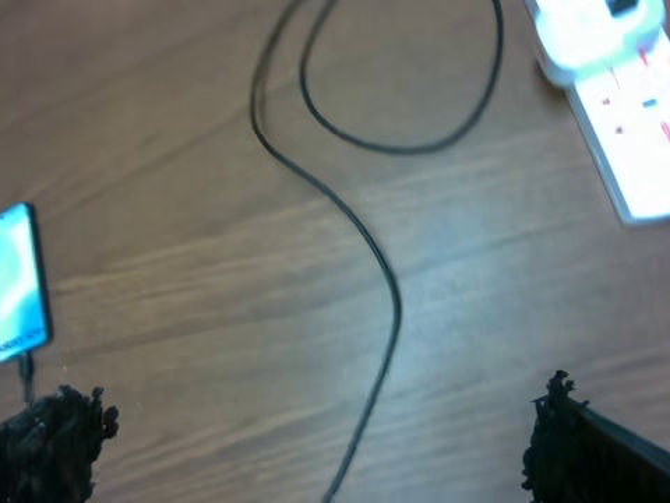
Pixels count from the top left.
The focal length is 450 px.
1. How far off is the point at x=392, y=330 from whoever took this picture?
348 mm
2. the depth at the point at x=412, y=71?
382 mm
3. Is the point at x=485, y=176 nearer than 700 mm to the camera or not? Yes or no?
yes
4. Going by depth from the camera, is the point at x=30, y=101 the nearer one relative to the point at x=225, y=387? Yes or no?
no
5. If you stretched a string from the point at x=478, y=338 straight to the point at x=30, y=101, how long would it be?
556 mm
